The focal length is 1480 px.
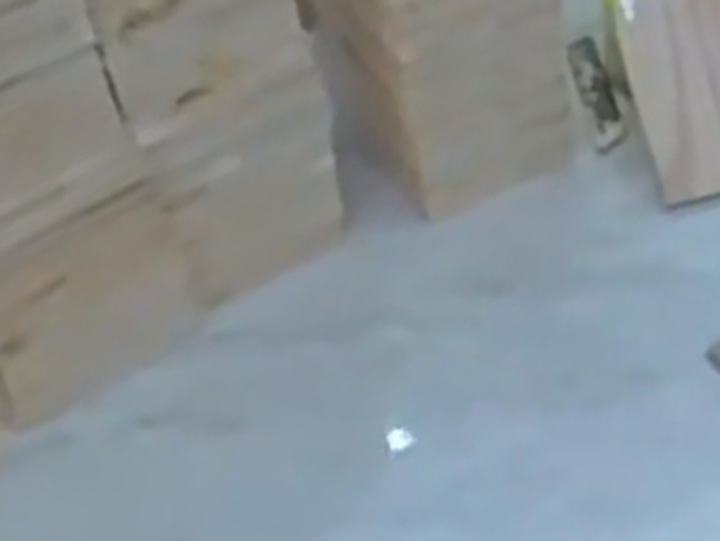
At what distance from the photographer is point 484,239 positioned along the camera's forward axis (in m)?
0.75

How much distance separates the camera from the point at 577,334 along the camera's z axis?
27.15 inches

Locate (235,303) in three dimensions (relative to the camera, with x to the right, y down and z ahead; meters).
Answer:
(-0.057, 0.016, 0.735)

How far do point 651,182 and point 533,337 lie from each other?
12.6 centimetres

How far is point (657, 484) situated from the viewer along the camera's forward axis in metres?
0.63

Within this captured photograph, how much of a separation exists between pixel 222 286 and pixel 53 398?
0.09 meters

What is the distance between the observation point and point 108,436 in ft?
2.26

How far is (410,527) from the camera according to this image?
0.63m

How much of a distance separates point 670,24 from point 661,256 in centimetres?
13.5

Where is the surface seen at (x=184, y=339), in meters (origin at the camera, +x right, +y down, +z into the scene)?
(-0.079, 0.032, 0.721)

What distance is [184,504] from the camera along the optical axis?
2.151 ft

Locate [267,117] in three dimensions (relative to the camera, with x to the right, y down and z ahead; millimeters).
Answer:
(-40, -70, 693)

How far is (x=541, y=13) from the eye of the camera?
0.72m

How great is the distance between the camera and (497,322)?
71.2 centimetres

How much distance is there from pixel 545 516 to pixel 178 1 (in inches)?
10.36

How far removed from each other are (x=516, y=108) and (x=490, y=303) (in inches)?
3.97

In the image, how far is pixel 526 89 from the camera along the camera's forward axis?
74.0 centimetres
